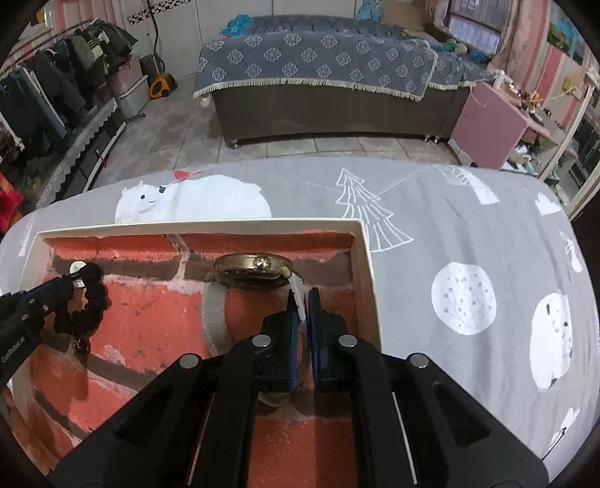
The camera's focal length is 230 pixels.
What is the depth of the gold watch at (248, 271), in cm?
11.5
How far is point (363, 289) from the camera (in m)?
0.121
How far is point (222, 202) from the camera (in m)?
0.175
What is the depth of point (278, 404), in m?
0.104
